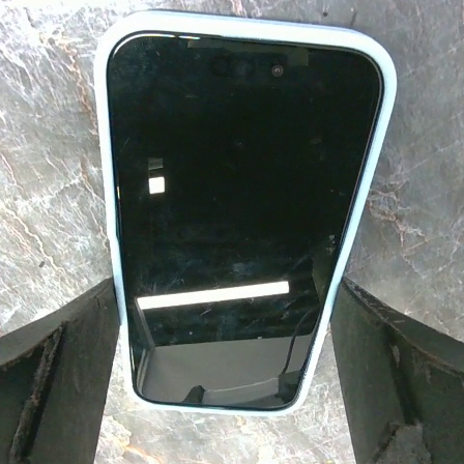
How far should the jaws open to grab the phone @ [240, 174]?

Roughly 80 millimeters.

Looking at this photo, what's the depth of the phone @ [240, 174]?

Roughly 120 millimeters.

